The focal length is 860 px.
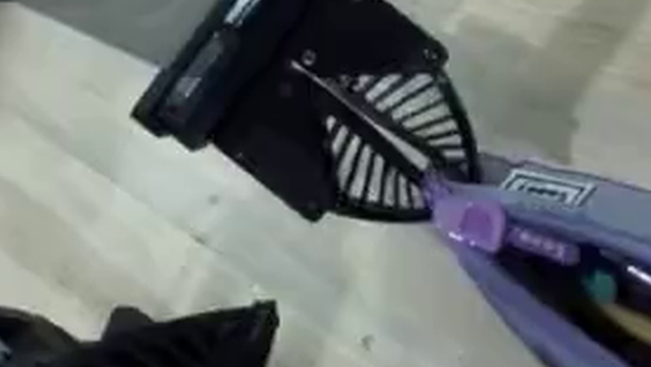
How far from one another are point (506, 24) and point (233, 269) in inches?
8.68

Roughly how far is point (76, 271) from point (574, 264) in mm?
406

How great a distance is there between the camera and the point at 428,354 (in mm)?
435

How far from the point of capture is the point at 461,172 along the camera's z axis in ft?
1.144

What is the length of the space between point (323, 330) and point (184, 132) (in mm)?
181

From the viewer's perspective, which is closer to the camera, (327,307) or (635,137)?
(635,137)

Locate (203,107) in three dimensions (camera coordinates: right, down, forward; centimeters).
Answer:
(-4.5, -2.8, 33.6)

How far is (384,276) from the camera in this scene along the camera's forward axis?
1.520 ft

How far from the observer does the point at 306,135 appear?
0.344 metres

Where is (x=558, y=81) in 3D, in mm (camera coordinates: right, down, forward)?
(115, -51, 420)

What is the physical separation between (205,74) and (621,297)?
0.597ft

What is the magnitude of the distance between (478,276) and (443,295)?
12.0 centimetres

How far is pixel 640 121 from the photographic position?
388mm

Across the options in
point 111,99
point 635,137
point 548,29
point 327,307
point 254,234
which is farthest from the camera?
point 111,99

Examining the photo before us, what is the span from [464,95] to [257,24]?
16.2 centimetres

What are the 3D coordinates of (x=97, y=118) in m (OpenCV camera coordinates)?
(-0.160, -0.045, 0.651)

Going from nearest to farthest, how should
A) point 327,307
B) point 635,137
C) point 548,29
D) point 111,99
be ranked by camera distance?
point 635,137
point 548,29
point 327,307
point 111,99

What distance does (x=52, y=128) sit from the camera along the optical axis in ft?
2.246

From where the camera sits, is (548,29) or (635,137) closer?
(635,137)

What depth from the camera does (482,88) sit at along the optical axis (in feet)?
1.469

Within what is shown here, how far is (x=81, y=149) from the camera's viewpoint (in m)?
0.656

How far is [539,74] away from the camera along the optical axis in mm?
428
